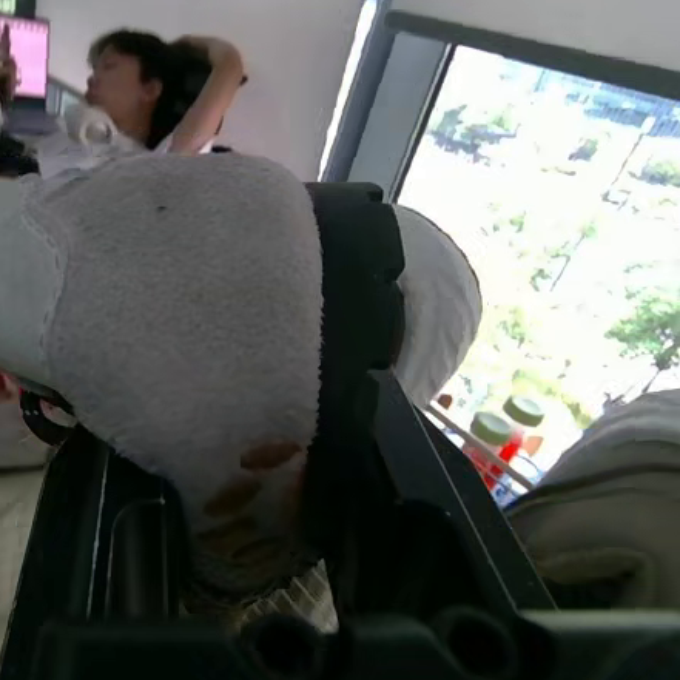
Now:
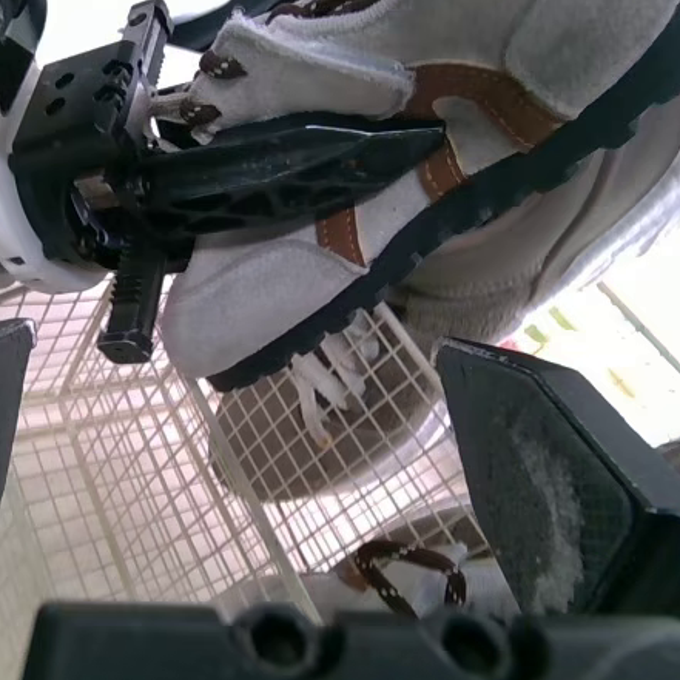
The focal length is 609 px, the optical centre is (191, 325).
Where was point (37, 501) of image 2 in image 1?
out of view
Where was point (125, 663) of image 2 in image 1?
on the gripper
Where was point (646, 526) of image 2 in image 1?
on the gripper
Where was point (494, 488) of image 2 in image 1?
on the gripper
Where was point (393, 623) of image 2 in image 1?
on the gripper
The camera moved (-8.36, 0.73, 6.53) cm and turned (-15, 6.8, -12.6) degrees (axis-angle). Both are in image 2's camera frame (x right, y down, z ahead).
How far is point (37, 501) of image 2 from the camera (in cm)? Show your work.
Match in image 1: out of view, so can't triangulate
Estimated depth ~ 31.9 cm
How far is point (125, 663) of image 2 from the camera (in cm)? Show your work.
Match in image 1: it moves with the camera, so can't triangulate
Estimated depth ~ 4.4 cm
